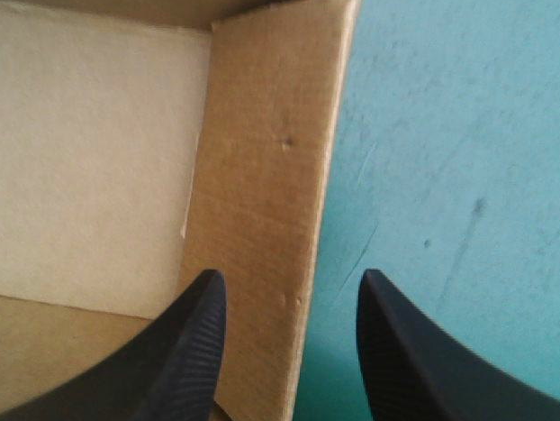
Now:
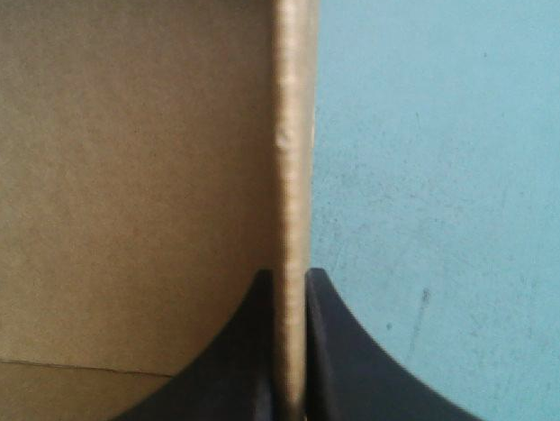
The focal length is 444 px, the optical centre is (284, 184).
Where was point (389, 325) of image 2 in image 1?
[427, 242]
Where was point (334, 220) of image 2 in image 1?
[363, 117]
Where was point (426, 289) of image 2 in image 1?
[480, 199]
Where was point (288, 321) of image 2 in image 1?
moved
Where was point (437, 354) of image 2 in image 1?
[489, 276]
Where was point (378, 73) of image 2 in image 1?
out of view
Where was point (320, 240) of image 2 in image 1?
[344, 143]
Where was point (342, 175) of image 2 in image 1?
[375, 57]
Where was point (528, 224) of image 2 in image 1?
out of view
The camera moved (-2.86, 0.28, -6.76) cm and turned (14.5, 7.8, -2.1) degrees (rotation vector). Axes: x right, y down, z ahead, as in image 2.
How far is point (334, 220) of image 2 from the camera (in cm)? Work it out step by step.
Match in image 1: (363, 117)
Lens distortion: small
Corrected for the turn = (363, 117) rotated by (-14.5, -7.8, 2.1) degrees = (301, 232)
Parallax in x = 301 - 334 = -33 px
Pixels from centre = 301 - 284 = 17 px
Depth = (focal length · move right - pixels from centre · move ahead) / parallax = (444 · (-2.86) - 17 · (-6.76)) / (-33) = (-1269.84 - (-114.92)) / (-33) = -1154.92 / (-33) = 35.0 cm
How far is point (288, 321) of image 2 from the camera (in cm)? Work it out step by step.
Match in image 1: it moved, so can't triangulate
Estimated depth ≈ 9.0 cm
